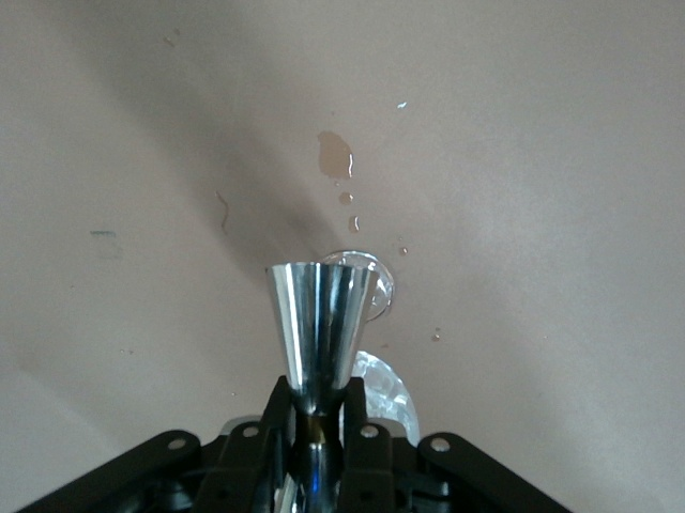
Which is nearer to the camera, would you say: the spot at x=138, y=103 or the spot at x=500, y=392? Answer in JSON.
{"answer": "spot at x=138, y=103"}
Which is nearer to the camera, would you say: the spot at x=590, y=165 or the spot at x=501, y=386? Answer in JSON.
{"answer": "spot at x=590, y=165"}
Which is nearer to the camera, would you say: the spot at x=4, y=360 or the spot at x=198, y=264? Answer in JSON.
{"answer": "spot at x=198, y=264"}
